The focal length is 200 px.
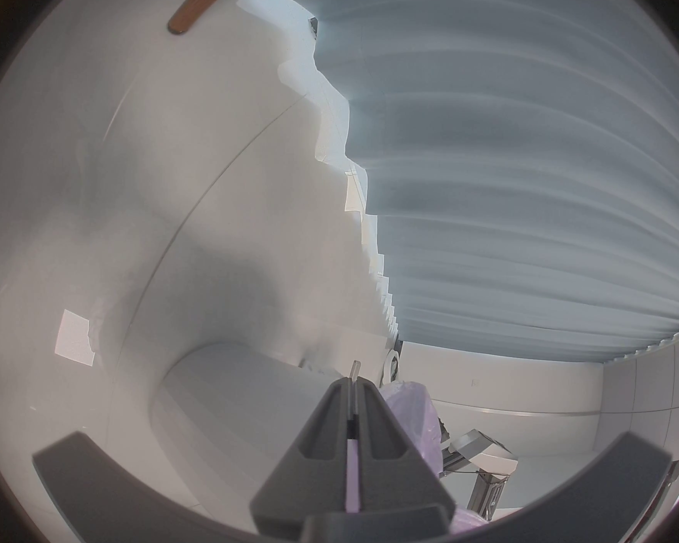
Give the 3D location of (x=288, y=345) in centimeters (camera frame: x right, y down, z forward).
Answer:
(-10.1, 14.6, 37.6)

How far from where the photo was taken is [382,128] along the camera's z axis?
0.37 meters

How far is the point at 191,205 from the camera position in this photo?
176mm

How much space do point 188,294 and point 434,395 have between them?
2.35 meters

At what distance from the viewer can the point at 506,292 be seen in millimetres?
712

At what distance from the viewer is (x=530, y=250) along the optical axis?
494 millimetres

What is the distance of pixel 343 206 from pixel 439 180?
0.27 m

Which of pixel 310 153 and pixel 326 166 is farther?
pixel 326 166

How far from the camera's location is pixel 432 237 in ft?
2.12

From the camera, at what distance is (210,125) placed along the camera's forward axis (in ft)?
0.56

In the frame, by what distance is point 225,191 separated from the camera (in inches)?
8.32

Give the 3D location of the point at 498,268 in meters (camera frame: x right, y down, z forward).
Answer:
(0.578, -0.017, 0.601)

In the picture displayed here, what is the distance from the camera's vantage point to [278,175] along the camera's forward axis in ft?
0.95

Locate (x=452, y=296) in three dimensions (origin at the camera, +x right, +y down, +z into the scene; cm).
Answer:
(58.6, 12.9, 93.9)

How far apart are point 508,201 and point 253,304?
2.068 feet

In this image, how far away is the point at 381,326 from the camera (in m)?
1.23

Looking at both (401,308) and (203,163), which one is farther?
(401,308)

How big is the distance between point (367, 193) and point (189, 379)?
59.7cm

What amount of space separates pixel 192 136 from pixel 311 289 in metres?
0.34

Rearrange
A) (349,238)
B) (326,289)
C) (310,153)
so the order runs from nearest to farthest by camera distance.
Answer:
(310,153), (326,289), (349,238)

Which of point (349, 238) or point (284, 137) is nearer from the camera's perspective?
point (284, 137)

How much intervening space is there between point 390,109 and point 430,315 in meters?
1.21

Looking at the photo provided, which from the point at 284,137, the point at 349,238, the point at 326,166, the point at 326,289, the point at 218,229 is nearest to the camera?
the point at 218,229
